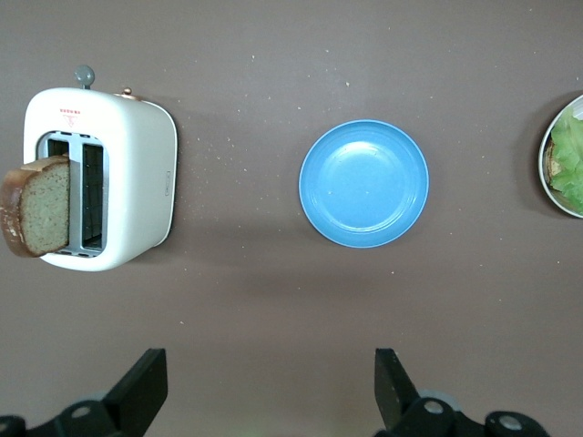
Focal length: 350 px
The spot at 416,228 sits 58 centimeters from the camera.
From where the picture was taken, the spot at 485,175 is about 56 centimeters away.
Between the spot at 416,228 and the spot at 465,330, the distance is 21 centimeters.
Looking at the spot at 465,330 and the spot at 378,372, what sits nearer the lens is the spot at 378,372.
